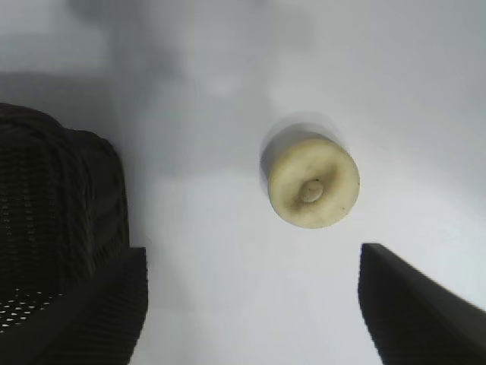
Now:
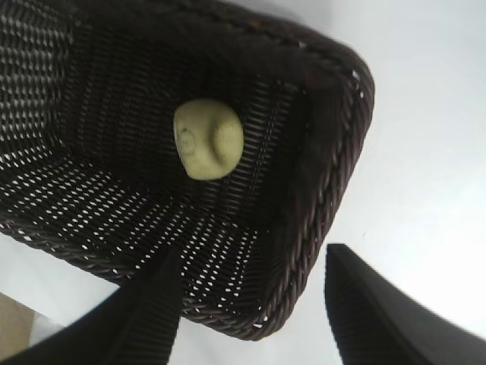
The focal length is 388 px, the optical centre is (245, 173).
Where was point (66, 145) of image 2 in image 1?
out of view
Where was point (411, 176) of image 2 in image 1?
[219, 184]
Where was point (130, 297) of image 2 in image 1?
on the gripper
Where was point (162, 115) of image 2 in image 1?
out of view
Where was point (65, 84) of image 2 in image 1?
out of view
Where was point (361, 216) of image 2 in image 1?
[188, 242]
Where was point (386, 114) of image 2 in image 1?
[170, 129]
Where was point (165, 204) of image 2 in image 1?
out of view
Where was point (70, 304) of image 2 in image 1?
out of view
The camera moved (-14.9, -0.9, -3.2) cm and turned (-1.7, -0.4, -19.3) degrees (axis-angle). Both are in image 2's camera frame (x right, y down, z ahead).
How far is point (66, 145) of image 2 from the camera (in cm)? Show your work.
In image 1: out of view, so can't triangulate
Depth by eye ≈ 36.0 cm
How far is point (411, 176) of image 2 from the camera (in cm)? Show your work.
In image 1: (219, 184)
Lens distortion: small
With the camera's turn undone = (219, 184) rotated by (1.7, 0.4, 19.3) degrees = (221, 164)
Shift in x = 221 − 411 = -190 px
Pixels from centre = 221 − 245 = -24 px
Depth = (focal length × move right − pixels from centre × move ahead) / shift = (388 × (-14.9) − (-24) × (-3.2)) / (-190) = (-5781.2 − 76.8) / (-190) = -5858 / (-190) = 30.8 cm
